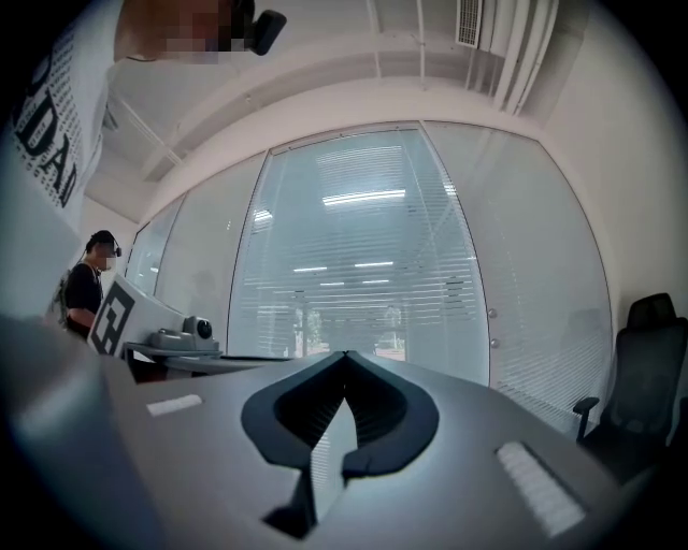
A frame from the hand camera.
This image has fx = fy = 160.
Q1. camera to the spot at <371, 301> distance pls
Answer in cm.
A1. 57.6

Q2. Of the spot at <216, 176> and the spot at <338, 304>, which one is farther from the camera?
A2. spot at <216, 176>

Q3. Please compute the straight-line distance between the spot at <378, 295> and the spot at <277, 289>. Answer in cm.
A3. 41.5

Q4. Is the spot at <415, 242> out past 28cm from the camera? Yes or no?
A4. Yes.

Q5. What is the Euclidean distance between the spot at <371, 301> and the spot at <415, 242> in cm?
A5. 28.8

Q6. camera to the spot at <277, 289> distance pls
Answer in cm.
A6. 65.6

